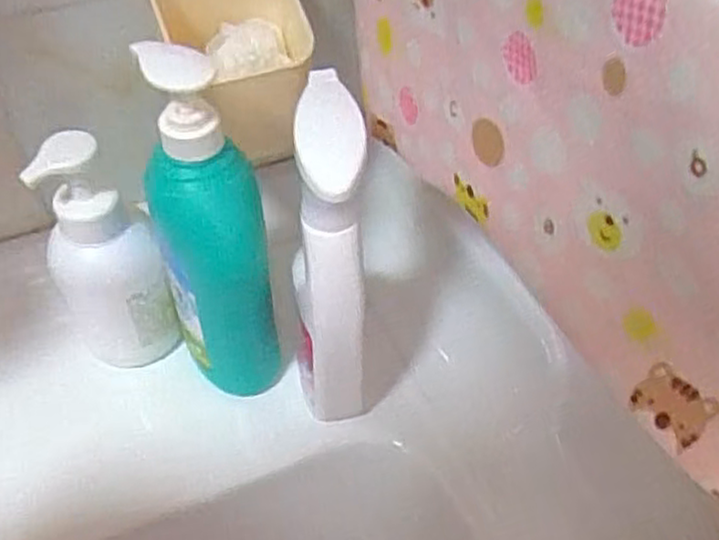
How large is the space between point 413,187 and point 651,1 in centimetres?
44.7

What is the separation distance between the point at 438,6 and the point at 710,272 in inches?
7.17

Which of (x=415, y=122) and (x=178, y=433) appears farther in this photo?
(x=178, y=433)

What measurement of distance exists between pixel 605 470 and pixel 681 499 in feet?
0.170

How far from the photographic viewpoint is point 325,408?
56.0 cm

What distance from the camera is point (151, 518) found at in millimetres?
531

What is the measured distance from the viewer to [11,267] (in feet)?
2.031

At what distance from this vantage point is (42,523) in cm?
53.3

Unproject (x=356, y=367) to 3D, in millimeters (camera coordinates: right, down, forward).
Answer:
(-2, 71, 537)

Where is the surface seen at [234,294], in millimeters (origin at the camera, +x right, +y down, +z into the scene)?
(-90, 17, 525)

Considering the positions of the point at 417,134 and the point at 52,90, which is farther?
the point at 52,90

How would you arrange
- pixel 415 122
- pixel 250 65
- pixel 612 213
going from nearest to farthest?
pixel 612 213
pixel 415 122
pixel 250 65

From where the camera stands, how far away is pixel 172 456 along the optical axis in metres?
0.560

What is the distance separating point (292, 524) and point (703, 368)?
370mm

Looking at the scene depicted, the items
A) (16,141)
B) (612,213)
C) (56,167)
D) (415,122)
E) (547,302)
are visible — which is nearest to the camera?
(612,213)

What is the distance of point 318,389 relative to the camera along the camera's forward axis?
548 millimetres

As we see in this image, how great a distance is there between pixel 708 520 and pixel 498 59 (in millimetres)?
363

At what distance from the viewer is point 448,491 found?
21.40 inches

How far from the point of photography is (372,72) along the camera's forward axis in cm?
43.7

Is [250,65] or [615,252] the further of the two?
[250,65]

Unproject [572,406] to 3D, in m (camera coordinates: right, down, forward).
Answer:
(0.153, 0.098, 0.524)

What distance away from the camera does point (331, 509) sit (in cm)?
54.3

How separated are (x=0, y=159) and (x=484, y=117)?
0.422 meters
